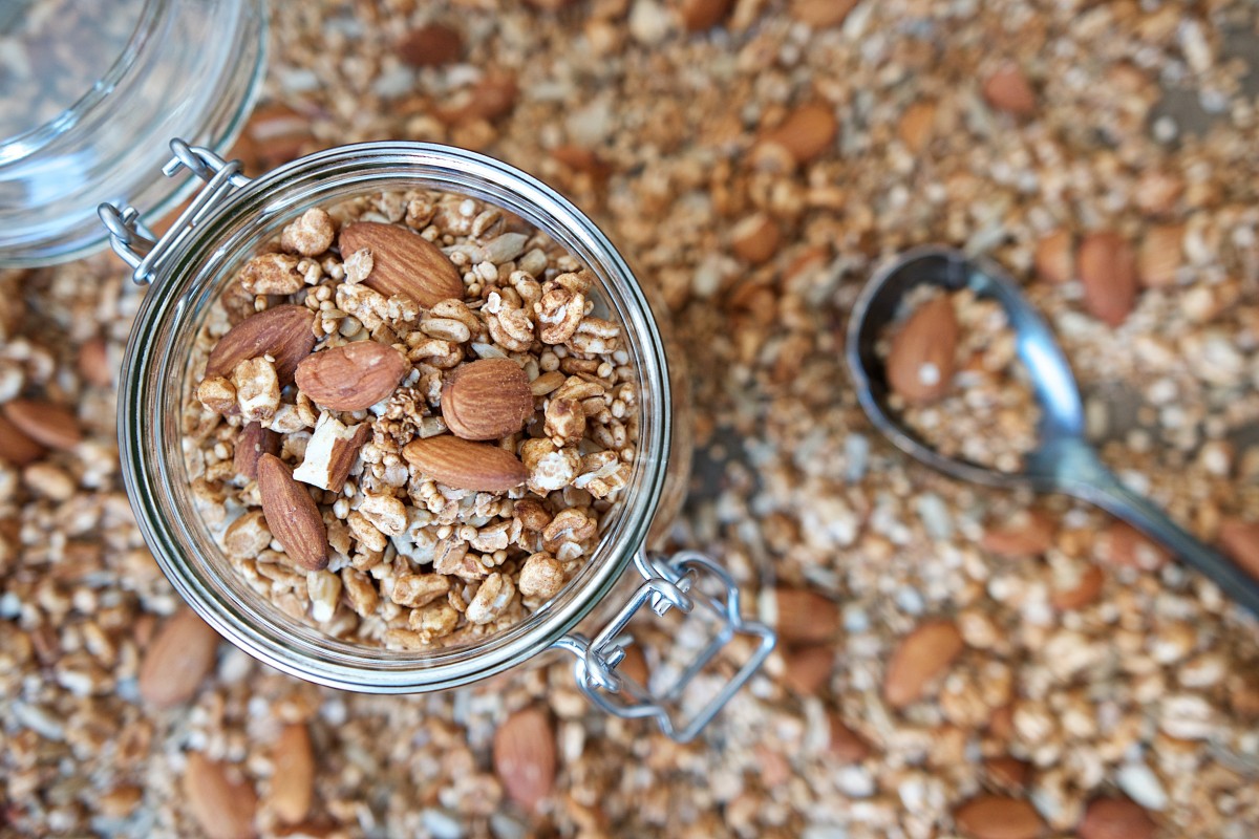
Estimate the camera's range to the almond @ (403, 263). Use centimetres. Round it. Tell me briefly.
The almond @ (403, 263) sits about 20 centimeters away.
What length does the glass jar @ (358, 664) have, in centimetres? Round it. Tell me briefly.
Looks like 14 centimeters.
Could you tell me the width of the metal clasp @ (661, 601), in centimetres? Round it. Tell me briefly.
Close to 3 centimeters.
